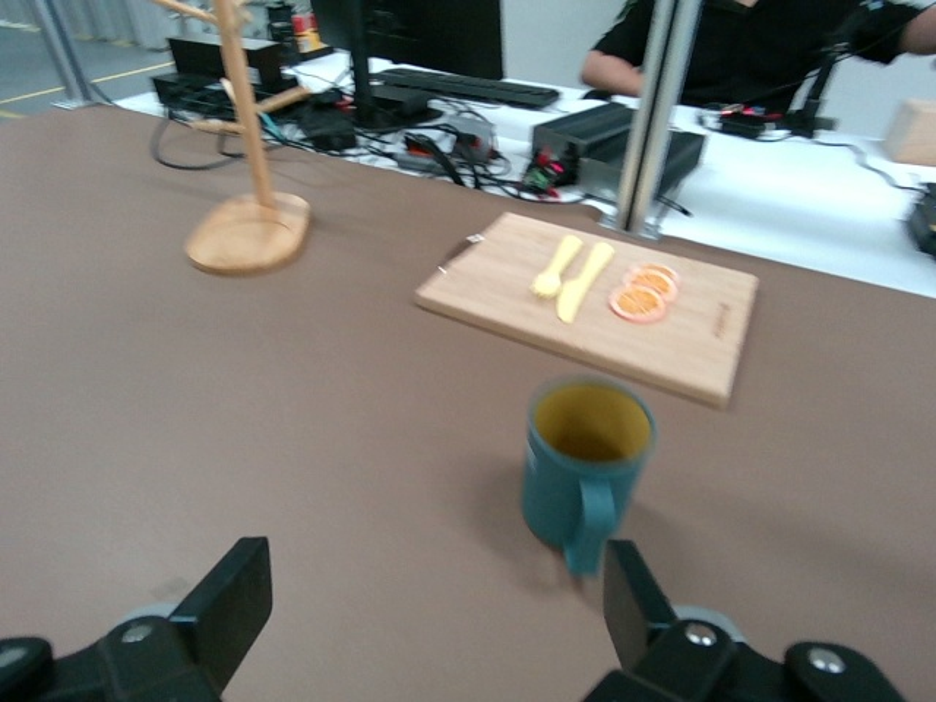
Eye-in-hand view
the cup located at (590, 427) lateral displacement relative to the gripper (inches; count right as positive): 3.6
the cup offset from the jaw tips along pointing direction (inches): 9.2
